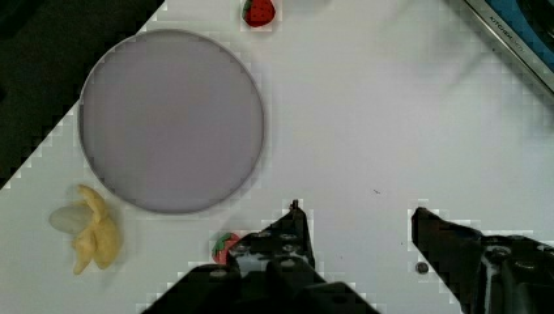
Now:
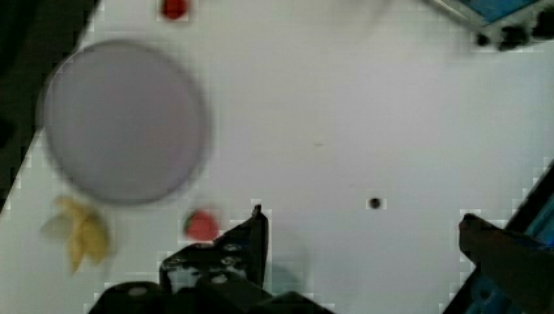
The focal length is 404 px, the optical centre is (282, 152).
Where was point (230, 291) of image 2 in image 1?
on the gripper
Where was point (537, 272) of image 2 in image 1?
on the gripper
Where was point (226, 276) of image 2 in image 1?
on the gripper
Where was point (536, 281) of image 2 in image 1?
on the gripper
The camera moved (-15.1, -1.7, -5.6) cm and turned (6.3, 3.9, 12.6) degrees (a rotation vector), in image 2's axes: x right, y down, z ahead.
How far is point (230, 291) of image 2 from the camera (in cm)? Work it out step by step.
In image 1: it moves with the camera, so can't triangulate
Estimated depth ≈ 9.7 cm
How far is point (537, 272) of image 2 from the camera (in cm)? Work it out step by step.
In image 1: it moves with the camera, so can't triangulate
Estimated depth ≈ 12.1 cm
